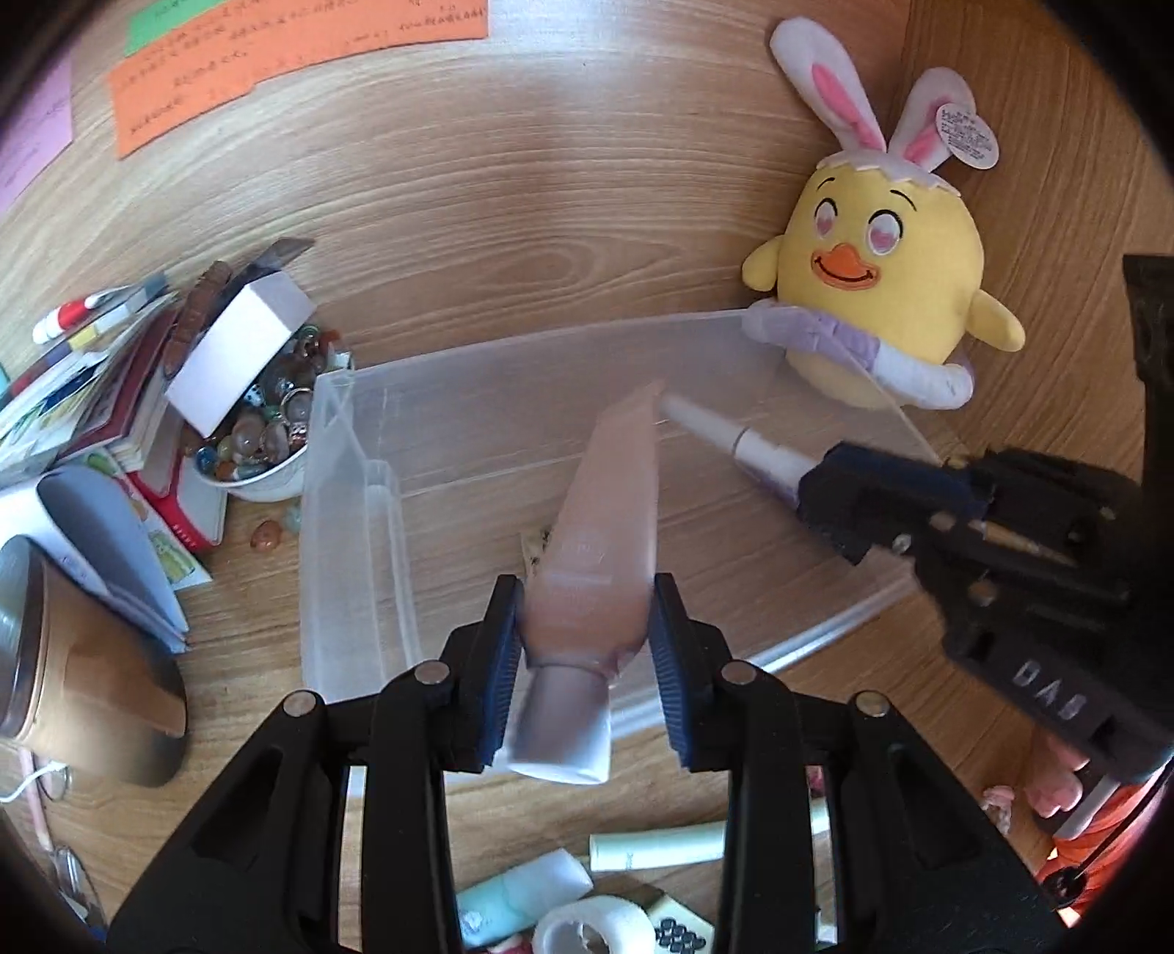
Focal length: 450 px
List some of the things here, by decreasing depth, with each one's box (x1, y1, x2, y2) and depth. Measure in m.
1. clear plastic box: [301, 311, 933, 736], 0.231 m
2. yellow chick plush toy: [742, 18, 1024, 409], 0.200 m
3. bowl of beads: [184, 324, 351, 502], 0.171 m
4. white small box: [167, 271, 315, 437], 0.151 m

